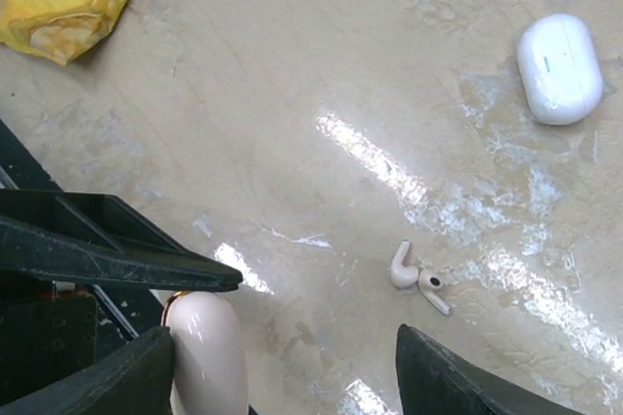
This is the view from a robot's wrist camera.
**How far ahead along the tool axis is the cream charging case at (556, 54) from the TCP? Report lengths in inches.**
7.8 in.

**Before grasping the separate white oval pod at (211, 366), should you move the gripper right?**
No.

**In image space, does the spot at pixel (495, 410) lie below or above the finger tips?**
Below.

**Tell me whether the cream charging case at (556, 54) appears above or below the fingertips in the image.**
Above.

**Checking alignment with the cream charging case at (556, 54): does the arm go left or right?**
Right.

